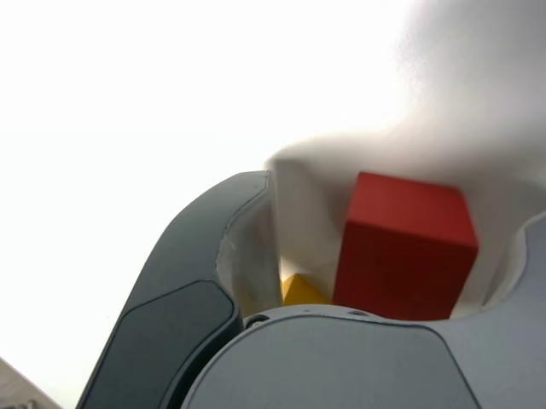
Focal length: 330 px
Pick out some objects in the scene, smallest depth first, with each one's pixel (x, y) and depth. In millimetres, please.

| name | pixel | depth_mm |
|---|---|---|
| red cube | [409, 249] | 106 |
| yellow block | [296, 290] | 176 |

